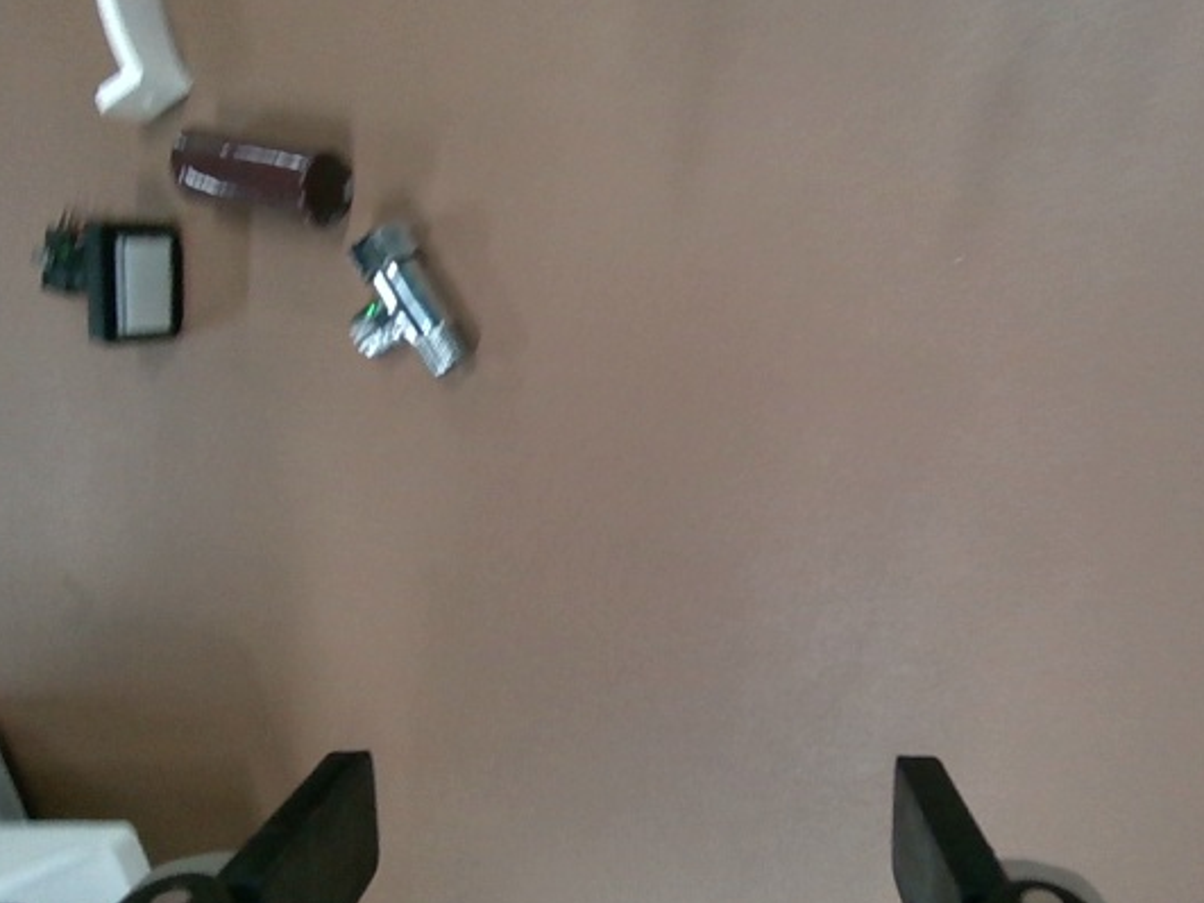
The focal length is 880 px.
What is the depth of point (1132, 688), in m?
0.32
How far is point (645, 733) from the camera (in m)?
0.38
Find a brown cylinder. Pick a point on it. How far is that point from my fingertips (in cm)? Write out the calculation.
Where the fingertips would meet: at (634, 805), depth ~ 16.4 cm
Brown cylinder: at (216, 166), depth ~ 33.3 cm
Forward = object depth - fingertip depth = 33.3 - 16.4 = 16.9 cm
Right of the fingertips ~ -17.0 cm
Down from the fingertips ~ -17.9 cm
Straight-line distance = sqrt(forward**2 + right**2 + down**2) = sqrt(16.9**2 + (-17.0)**2 + (-17.9)**2) = 29.9 cm
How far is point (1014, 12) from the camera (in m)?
0.28
